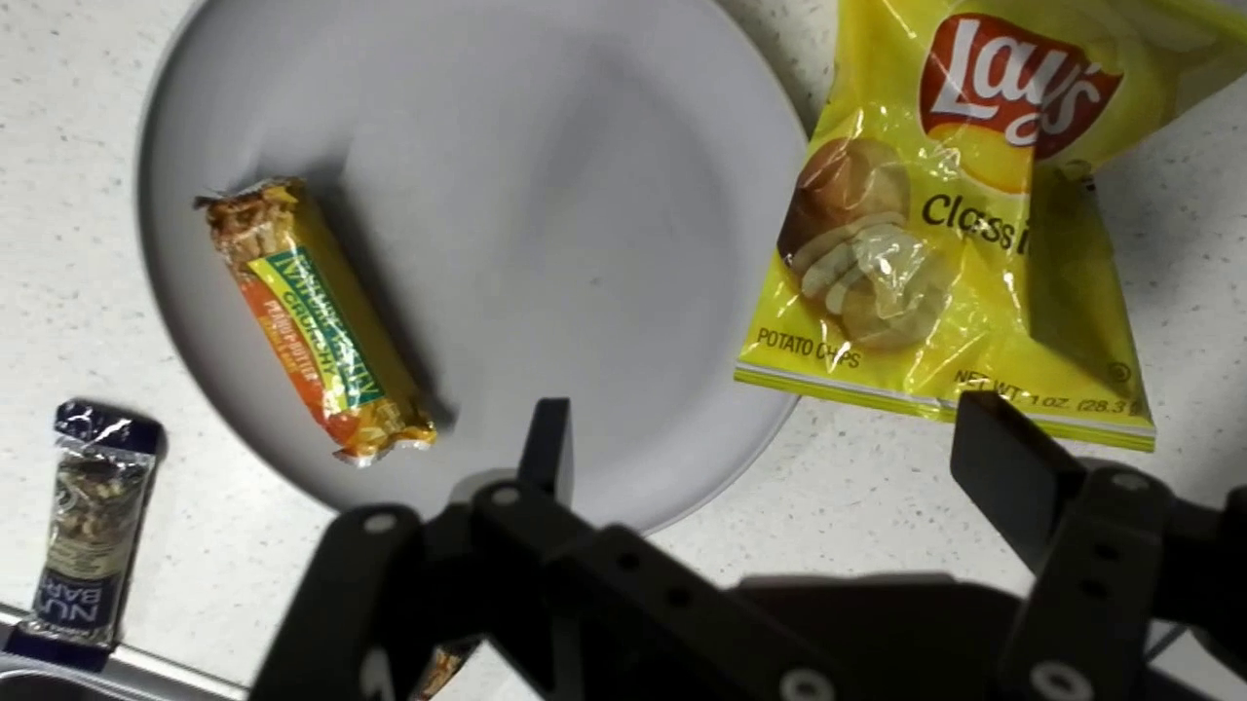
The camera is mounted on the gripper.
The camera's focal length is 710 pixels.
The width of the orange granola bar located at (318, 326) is 4.2 cm.
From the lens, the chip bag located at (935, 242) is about 21.8 cm away.
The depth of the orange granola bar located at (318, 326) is 27.1 cm.
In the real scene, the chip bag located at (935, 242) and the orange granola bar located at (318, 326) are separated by 22.1 cm, point to point.
